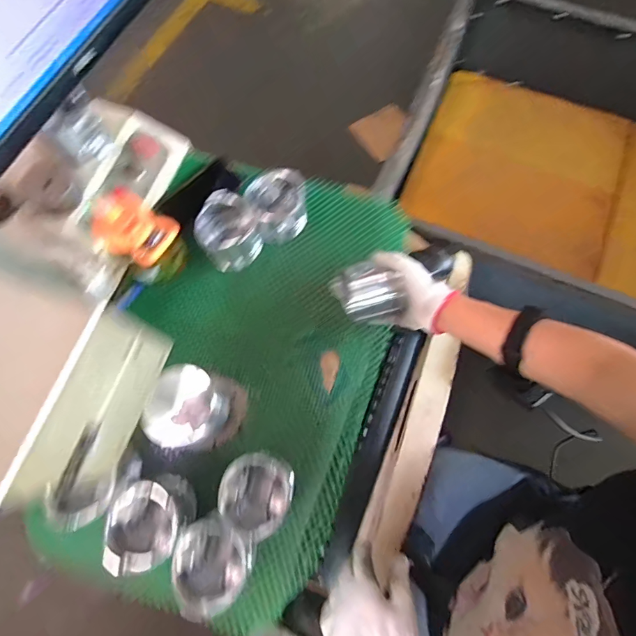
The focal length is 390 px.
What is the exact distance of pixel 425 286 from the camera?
1.769ft

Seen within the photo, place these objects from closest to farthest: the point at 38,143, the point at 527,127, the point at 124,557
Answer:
1. the point at 124,557
2. the point at 38,143
3. the point at 527,127

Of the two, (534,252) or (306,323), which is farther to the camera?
(534,252)

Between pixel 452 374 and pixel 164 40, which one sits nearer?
pixel 452 374

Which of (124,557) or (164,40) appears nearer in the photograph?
(124,557)

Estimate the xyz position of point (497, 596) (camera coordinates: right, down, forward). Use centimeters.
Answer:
(12.8, 19.8, 27.8)

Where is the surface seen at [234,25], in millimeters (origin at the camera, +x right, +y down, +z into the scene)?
(-455, -1597, 2132)

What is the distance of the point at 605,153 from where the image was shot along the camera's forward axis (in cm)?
107.8

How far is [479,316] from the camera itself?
490mm

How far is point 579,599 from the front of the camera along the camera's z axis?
0.23 meters

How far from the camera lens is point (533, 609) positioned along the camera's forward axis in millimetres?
250

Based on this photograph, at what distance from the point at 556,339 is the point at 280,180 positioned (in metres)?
0.46

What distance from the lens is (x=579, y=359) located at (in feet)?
1.30

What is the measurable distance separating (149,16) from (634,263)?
7.988 ft

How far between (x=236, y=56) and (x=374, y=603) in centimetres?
261.3

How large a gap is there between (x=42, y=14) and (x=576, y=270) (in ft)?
4.25

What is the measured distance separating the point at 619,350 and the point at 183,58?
2.53 meters

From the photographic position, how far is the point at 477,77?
3.502ft

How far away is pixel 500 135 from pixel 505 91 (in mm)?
112

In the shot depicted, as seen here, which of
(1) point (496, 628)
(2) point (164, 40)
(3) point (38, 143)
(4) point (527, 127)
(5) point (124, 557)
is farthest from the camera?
(2) point (164, 40)

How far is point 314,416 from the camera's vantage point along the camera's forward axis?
586 mm

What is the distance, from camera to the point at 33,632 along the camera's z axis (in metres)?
1.16

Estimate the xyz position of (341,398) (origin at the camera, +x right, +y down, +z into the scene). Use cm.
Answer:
(3.6, 12.5, 60.8)
